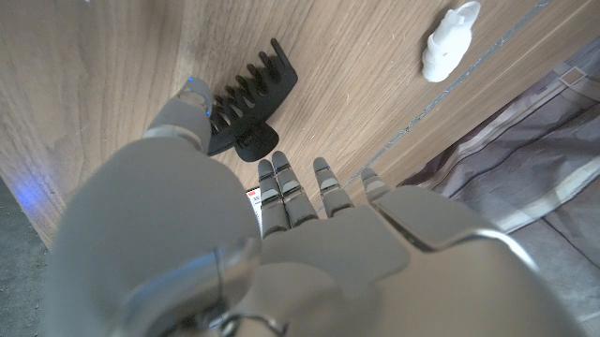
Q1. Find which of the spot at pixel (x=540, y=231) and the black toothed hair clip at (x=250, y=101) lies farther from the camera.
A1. the spot at pixel (x=540, y=231)

